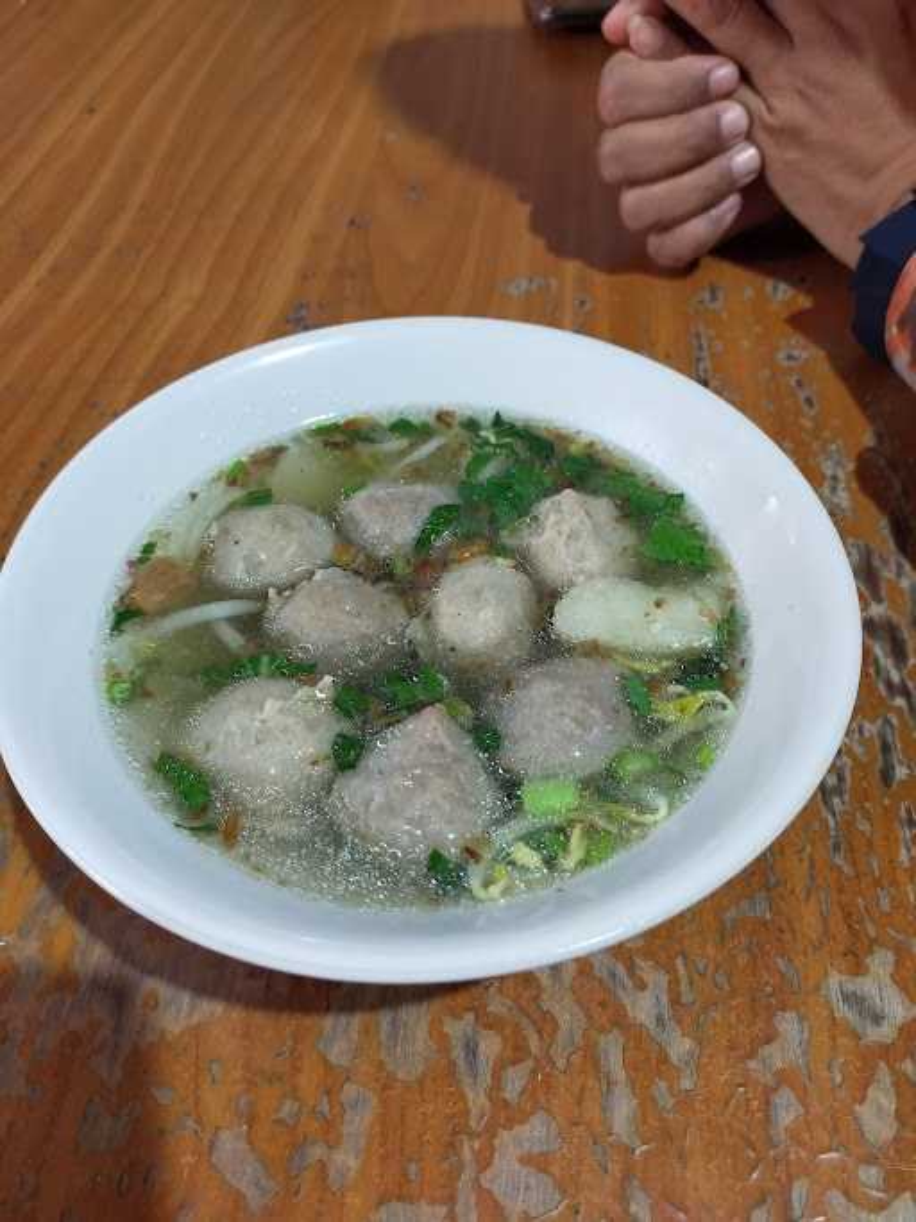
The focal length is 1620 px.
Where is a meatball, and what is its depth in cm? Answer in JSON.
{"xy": [417, 789], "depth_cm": 37.9}
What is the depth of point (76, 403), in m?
0.53
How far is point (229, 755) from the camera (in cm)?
39.3
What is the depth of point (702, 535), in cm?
43.3
